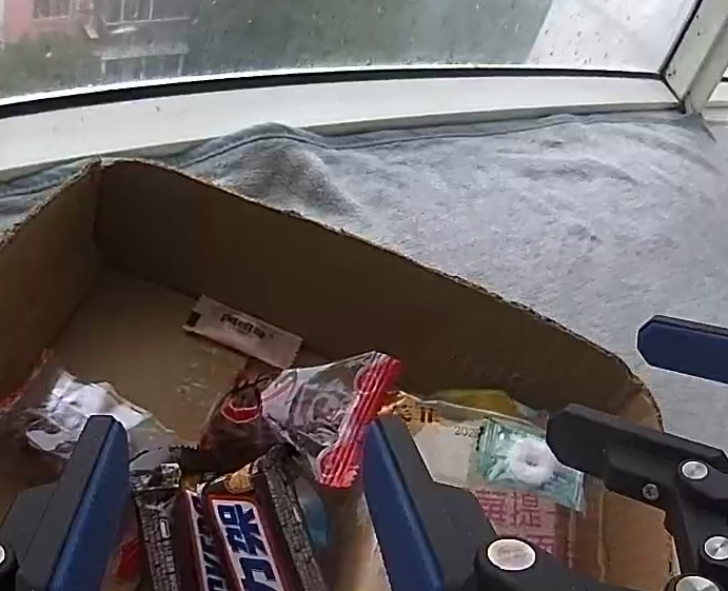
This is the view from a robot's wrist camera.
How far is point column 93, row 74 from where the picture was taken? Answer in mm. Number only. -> 327
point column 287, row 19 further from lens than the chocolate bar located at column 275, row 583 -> Yes
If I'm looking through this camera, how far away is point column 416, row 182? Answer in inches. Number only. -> 16
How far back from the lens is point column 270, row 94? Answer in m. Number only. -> 0.40
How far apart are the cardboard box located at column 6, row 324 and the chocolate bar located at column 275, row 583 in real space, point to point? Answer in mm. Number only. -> 132
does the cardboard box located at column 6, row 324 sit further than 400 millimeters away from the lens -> No
